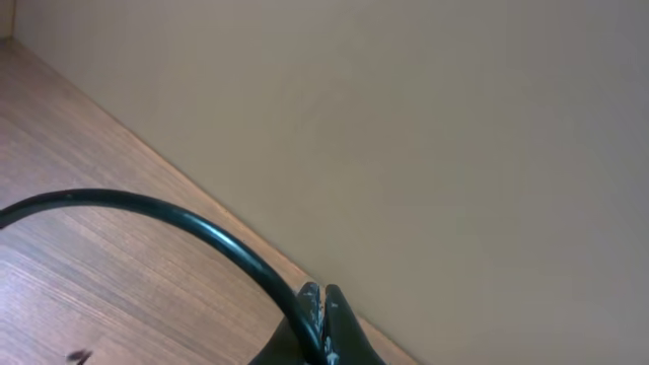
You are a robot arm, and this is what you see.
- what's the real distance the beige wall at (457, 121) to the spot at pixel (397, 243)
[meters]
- 0.237 meters
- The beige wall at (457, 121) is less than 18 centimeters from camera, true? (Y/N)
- N
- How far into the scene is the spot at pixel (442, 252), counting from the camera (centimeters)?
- 54.9 centimeters
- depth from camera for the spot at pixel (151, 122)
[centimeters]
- 58.0 centimeters
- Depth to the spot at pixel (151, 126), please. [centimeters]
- 58.6 centimeters
